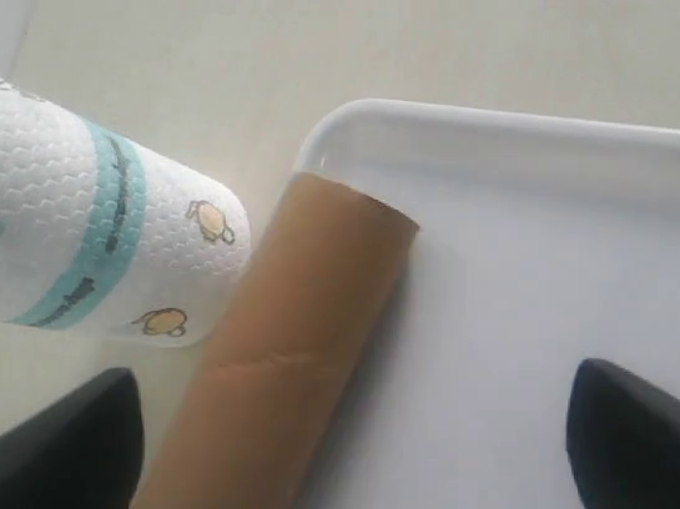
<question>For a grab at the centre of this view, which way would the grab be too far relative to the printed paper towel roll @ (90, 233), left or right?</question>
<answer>right</answer>
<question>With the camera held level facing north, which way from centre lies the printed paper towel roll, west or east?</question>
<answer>west</answer>
